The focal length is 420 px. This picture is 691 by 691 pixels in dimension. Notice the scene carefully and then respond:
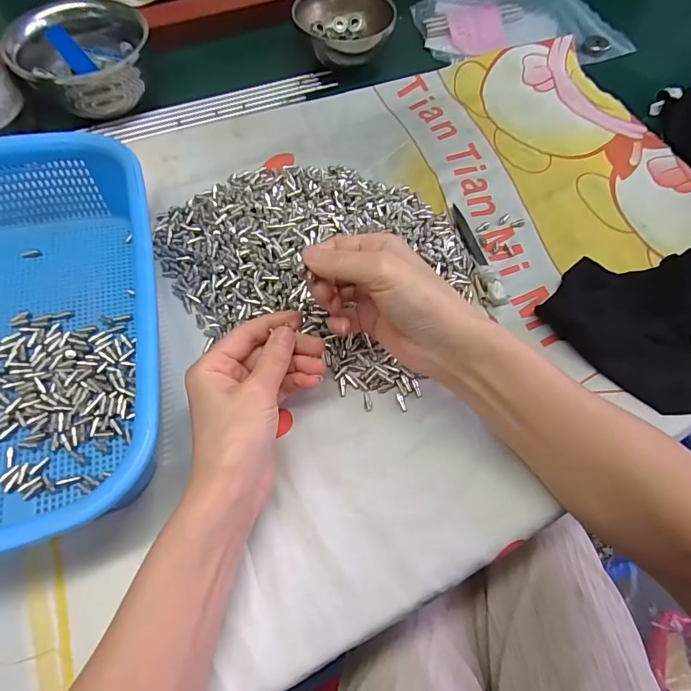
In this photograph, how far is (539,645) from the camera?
1.297 ft

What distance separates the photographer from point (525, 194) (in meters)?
0.389

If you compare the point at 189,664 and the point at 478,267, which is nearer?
the point at 189,664

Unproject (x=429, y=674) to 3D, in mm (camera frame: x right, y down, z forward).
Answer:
(80, 310, 396)

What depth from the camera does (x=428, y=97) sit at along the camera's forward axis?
0.453 m

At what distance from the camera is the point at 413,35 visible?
0.501 m

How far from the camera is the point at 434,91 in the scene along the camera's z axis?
1.490 feet

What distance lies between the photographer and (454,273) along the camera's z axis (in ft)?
1.142

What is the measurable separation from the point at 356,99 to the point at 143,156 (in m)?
0.220

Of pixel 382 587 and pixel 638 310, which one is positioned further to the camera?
pixel 638 310

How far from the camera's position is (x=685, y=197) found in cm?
38.2

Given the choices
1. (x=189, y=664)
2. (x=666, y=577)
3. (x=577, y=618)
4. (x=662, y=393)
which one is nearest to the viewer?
(x=189, y=664)

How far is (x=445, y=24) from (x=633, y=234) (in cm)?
34.3

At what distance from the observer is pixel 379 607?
252 millimetres

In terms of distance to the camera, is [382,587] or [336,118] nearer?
[382,587]

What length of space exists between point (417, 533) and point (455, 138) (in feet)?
1.218

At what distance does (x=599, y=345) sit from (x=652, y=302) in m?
0.069

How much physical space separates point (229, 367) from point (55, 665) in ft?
0.614

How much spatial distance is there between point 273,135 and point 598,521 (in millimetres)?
418

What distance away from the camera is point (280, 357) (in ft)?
0.858

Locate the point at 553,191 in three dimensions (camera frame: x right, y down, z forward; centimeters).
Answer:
(19.3, -14.3, 38.7)

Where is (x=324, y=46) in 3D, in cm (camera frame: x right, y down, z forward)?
(-2.2, -31.3, 44.5)

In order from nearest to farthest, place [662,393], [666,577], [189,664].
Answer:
[189,664] → [666,577] → [662,393]
